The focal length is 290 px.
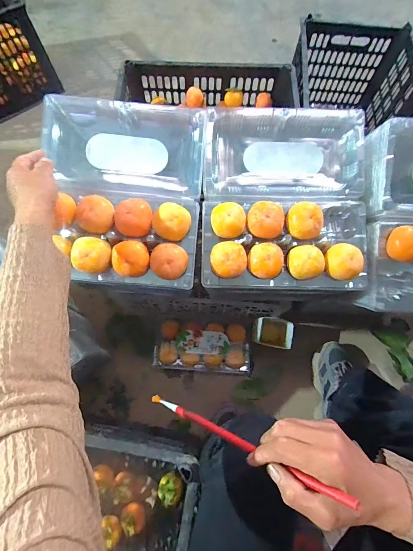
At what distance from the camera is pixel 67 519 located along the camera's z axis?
188mm

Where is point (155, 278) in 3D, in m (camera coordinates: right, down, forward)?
(-0.082, 0.005, 0.470)

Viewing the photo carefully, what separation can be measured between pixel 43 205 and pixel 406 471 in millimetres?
503

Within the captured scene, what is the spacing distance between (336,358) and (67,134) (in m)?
0.783

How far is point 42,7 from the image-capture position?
1.307 meters

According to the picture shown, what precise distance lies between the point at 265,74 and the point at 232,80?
0.310ft

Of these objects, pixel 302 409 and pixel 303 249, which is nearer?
pixel 303 249

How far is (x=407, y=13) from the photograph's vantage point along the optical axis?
131.0cm

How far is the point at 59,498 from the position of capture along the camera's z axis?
0.635 feet

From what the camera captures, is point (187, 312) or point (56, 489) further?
point (187, 312)

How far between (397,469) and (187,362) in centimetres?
53.7

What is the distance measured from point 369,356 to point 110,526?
0.765 metres

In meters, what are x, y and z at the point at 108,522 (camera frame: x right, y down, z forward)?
(-0.210, 0.530, 0.621)

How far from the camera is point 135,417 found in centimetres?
74.2

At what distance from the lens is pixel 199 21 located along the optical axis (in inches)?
56.65

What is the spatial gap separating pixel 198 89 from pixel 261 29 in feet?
2.556

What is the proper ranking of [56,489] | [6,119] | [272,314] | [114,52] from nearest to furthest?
[56,489] → [272,314] → [6,119] → [114,52]

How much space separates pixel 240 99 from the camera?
0.886 meters

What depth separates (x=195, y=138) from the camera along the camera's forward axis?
1.578 ft

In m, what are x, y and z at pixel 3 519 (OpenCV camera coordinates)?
(-0.127, 0.152, 0.181)

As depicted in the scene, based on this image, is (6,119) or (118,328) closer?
(118,328)

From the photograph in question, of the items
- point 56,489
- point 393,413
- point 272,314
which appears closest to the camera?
point 56,489

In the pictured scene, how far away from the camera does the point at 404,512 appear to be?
0.832ft
